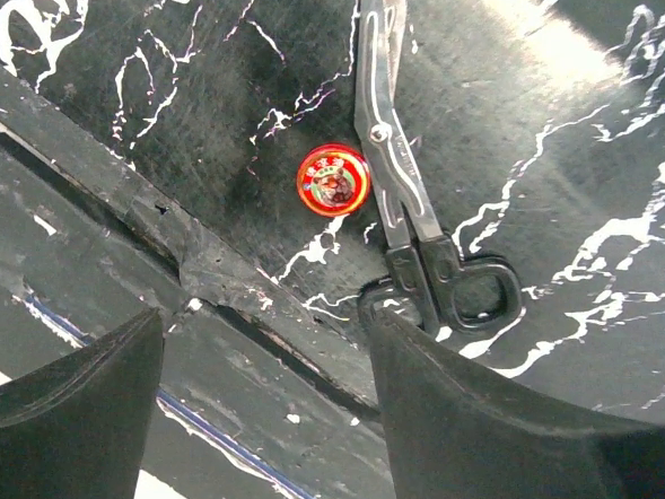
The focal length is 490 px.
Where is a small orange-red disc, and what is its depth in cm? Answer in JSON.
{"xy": [332, 173], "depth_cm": 17.3}
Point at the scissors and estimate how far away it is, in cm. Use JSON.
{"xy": [428, 269], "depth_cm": 18.7}
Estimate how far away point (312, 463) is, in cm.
25.8
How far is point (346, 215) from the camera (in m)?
0.188
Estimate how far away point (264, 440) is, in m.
0.257
